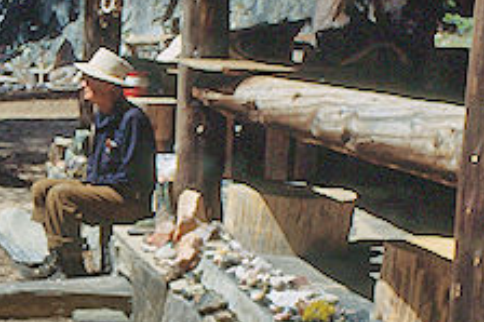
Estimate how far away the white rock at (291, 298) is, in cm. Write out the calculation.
Edges: (267, 295), (313, 295)
True size ≈ 20.2 cm
Size in pixels = 313 − 267 = 46 px
Focal length ≈ 940 px
Distance = focal length × true size / size in pixels = 940 × 20.2 / 46 = 412.8 cm
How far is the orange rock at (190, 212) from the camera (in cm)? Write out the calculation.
Edges: (185, 189), (178, 241)
True size ≈ 31.3 cm
Size in pixels = √((185 − 178)² + (241 − 189)²) = 52 px
Distance = focal length × true size / size in pixels = 940 × 31.3 / 52 = 565.8 cm
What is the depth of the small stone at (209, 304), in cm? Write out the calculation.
Edges: (195, 304), (227, 304)
True size ≈ 15.3 cm
Size in pixels = 227 − 195 = 32 px
Distance = focal length × true size / size in pixels = 940 × 15.3 / 32 = 449.4 cm
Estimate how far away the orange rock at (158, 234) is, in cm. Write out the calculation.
Edges: (173, 221), (152, 247)
True size ≈ 20.9 cm
Size in pixels = √((173 − 152)² + (247 − 221)²) = 33 px
Distance = focal length × true size / size in pixels = 940 × 20.9 / 33 = 595.3 cm
